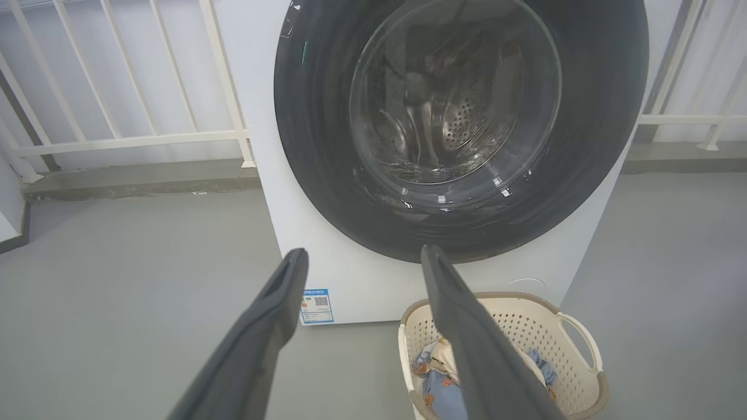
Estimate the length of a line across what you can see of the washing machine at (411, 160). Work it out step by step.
True size ≈ 52.1 cm
Endpoints: (256, 163), (623, 156)
Size in pixels = √((623 − 256)² + (163 − 156)²) = 367 px
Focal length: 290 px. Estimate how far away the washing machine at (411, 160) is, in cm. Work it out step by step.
Depth = focal length × true size / size in pixels = 290 × 52.1 / 367 = 41.2 cm
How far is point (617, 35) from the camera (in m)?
0.32
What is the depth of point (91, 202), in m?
1.19
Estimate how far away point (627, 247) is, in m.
0.81
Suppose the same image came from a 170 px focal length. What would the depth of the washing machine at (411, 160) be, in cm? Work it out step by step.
Depth = focal length × true size / size in pixels = 170 × 52.1 / 367 = 24.1 cm
